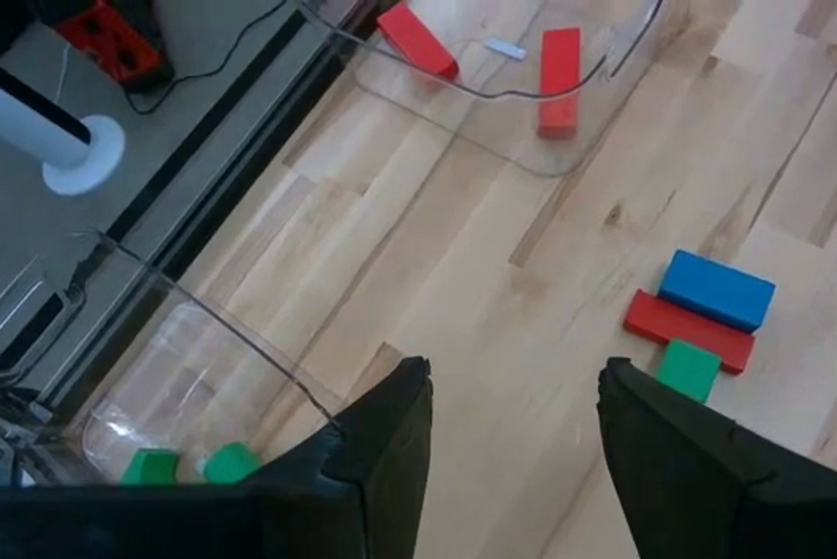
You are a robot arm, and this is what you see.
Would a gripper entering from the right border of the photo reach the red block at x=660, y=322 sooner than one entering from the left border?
yes
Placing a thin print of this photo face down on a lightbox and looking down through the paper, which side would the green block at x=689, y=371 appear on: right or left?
left
